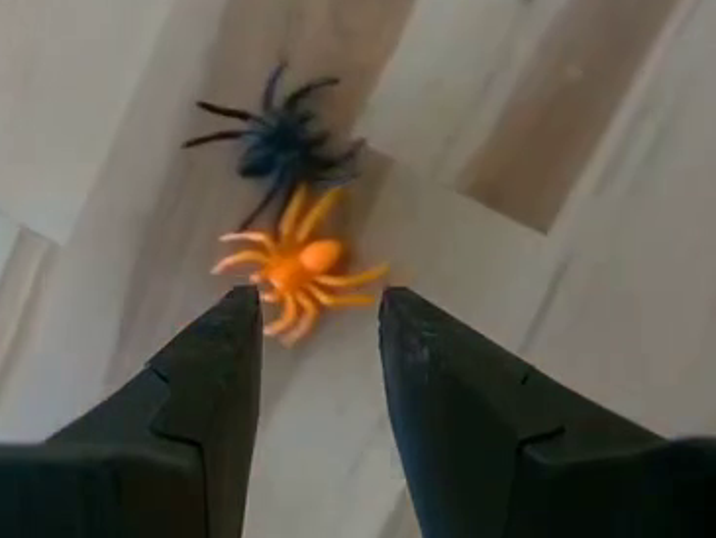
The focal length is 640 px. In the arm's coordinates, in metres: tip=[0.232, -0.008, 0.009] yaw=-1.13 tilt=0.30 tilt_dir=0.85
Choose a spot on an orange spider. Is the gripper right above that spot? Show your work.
Orange spider: pixel (297, 260)
Where the gripper would land: (331, 295)
Offset right in the image ≈ -0.006 m
Offset up in the image ≈ 0.007 m
Image right, in the arm's axes = (cos(yaw), sin(yaw)) = (cos(-1.13), sin(-1.13)) = (0.427, -0.904)
Image up, in the arm's axes = (-sin(yaw), cos(yaw)) = (0.904, 0.427)
Move = offset right · image right + offset up · image up = -0.006 · (0.427, -0.904) + 0.007 · (0.904, 0.427) = (0.004, 0.008) m
Target = tip + move = (0.232, -0.008) + (0.004, 0.008) = (0.236, 0.000) m
Length of the move = √(0.004² + 0.008²) = 0.009 m
Lined up (within 0.02 m)? 0.009 < 0.02, so yes
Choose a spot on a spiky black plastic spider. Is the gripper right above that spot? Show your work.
Spiky black plastic spider: pixel (285, 158)
Where the gripper would land: (331, 295)
Offset right in the image ≈ -0.009 m
Offset up in the image ≈ 0.028 m
Image right, in the arm's axes = (cos(yaw), sin(yaw)) = (cos(-1.13), sin(-1.13)) = (0.427, -0.904)
Image up, in the arm's axes = (-sin(yaw), cos(yaw)) = (0.904, 0.427)
Move = offset right · image right + offset up · image up = -0.009 · (0.427, -0.904) + 0.028 · (0.904, 0.427) = (0.021, 0.020) m
Target = tip + move = (0.232, -0.008) + (0.021, 0.020) = (0.253, 0.012) m
Length of the move = √(0.021² + 0.020²) = 0.029 m
Lined up (within 0.02 m)? 0.029 ≥ 0.02, so no
